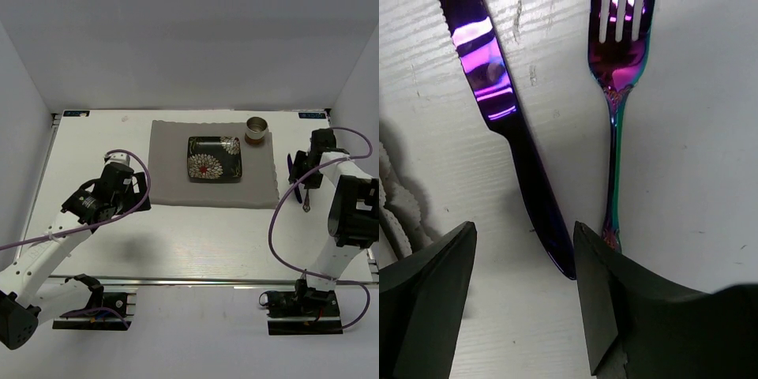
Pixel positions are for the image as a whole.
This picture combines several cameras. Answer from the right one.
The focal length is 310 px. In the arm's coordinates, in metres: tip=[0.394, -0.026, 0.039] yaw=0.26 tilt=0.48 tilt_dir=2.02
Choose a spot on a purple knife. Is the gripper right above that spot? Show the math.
Purple knife: pixel (513, 150)
Going straight down, the gripper lands at: (530, 205)
Error right in the picture ~ -0.008 m
Error up in the picture ~ 0.031 m
Picture right, in the arm's axes = (cos(yaw), sin(yaw)) = (cos(0.26), sin(0.26)) = (0.966, 0.257)
Picture up, in the arm's axes = (-sin(yaw), cos(yaw)) = (-0.257, 0.966)
Move = error right * picture right + error up * picture up = -0.008 * (0.966, 0.257) + 0.031 * (-0.257, 0.966) = (-0.016, 0.028) m
Target = tip + move = (0.394, -0.026) + (-0.016, 0.028) = (0.378, 0.002) m
Length of the move = sqrt((-0.016)**2 + 0.028**2) = 0.032 m
Lined up (within 0.02 m)? 0.032 >= 0.02, so no
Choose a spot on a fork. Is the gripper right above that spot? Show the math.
Fork: pixel (616, 118)
Going straight down, the gripper lands at: (530, 205)
Error right in the picture ~ 0.042 m
Error up in the picture ~ 0.049 m
Picture right, in the arm's axes = (cos(yaw), sin(yaw)) = (cos(0.26), sin(0.26)) = (0.966, 0.257)
Picture up, in the arm's axes = (-sin(yaw), cos(yaw)) = (-0.257, 0.966)
Move = error right * picture right + error up * picture up = 0.042 * (0.966, 0.257) + 0.049 * (-0.257, 0.966) = (0.028, 0.058) m
Target = tip + move = (0.394, -0.026) + (0.028, 0.058) = (0.422, 0.032) m
Length of the move = sqrt(0.028**2 + 0.058**2) = 0.064 m
Lined up (within 0.02 m)? 0.064 >= 0.02, so no
